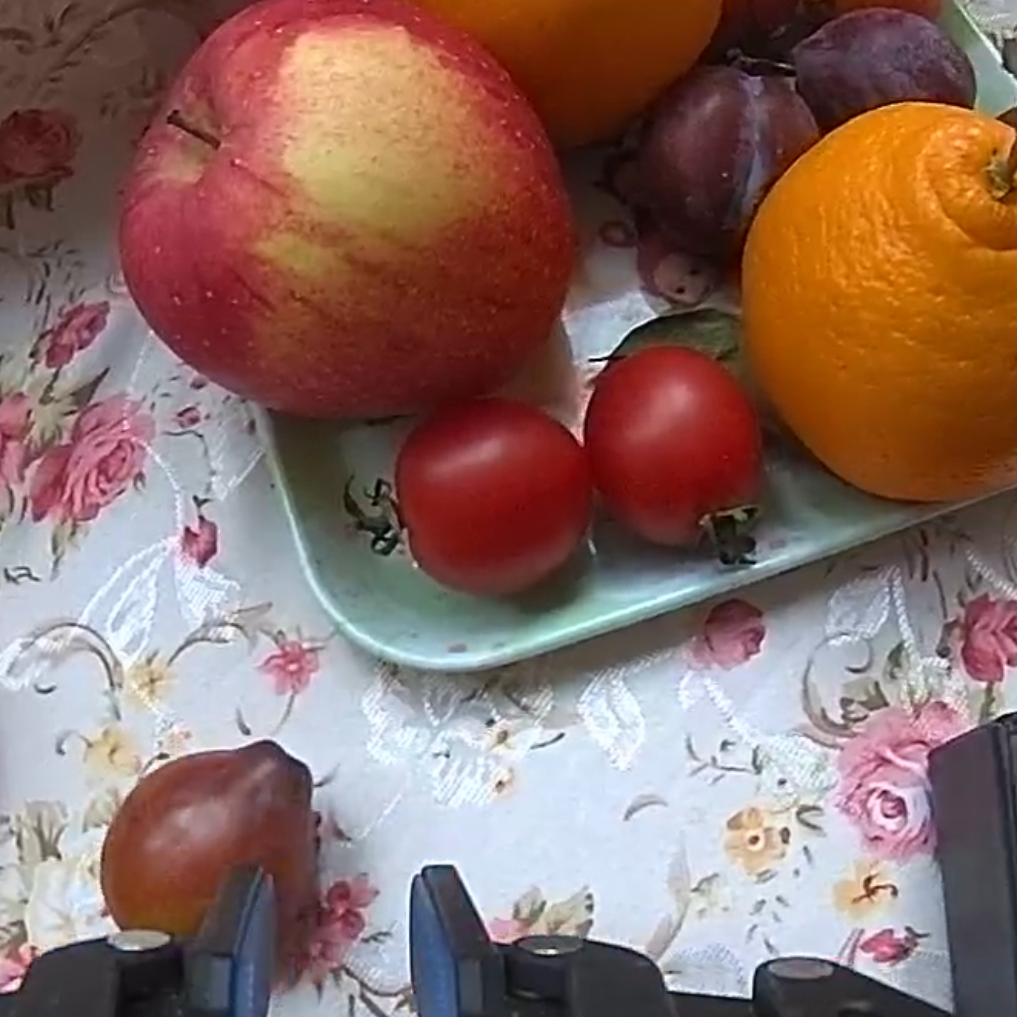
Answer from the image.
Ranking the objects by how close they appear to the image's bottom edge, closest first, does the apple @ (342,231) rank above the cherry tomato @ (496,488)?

no

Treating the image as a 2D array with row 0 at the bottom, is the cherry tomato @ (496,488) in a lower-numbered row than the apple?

yes

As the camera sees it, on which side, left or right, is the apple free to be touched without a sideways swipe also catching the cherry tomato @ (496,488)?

left

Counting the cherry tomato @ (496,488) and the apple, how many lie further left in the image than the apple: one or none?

none

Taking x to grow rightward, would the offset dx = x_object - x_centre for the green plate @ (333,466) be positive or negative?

negative

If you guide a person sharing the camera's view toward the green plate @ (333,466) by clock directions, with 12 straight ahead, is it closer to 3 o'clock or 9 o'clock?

9 o'clock

